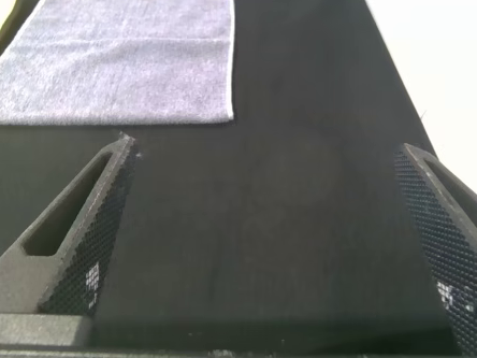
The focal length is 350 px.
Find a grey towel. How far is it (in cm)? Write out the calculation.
Position in the image: (115, 57)
Edge pixels: (3, 53), (232, 53)
Apparent size = 232 - 3 = 229 px
Actual size: about 31.7 cm
Depth = focal length * actual size / apparent size = 350 * 31.7 / 229 = 48.4 cm
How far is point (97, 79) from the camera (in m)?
0.448
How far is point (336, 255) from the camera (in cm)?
30.8
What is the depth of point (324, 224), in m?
0.327
